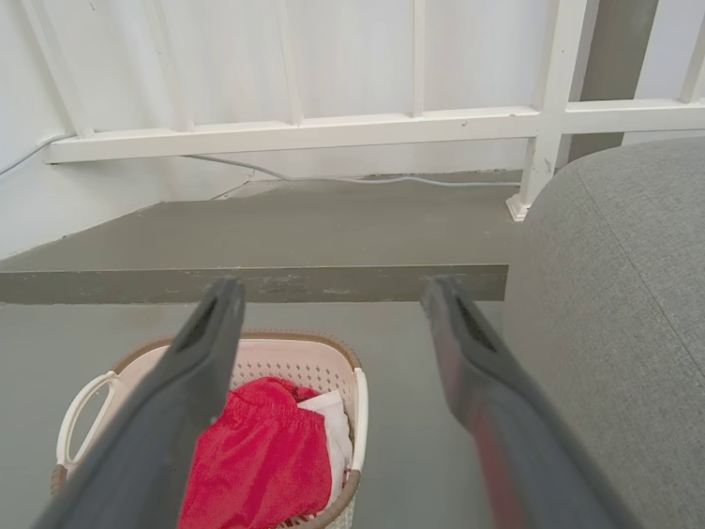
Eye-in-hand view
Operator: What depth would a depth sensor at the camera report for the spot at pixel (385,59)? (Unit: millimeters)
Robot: ~895 millimeters.
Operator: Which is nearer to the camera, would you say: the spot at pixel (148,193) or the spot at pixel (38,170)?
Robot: The spot at pixel (38,170).
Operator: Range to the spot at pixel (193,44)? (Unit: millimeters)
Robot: ~876 millimeters.
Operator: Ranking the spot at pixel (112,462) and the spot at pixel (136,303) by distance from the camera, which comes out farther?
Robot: The spot at pixel (136,303).
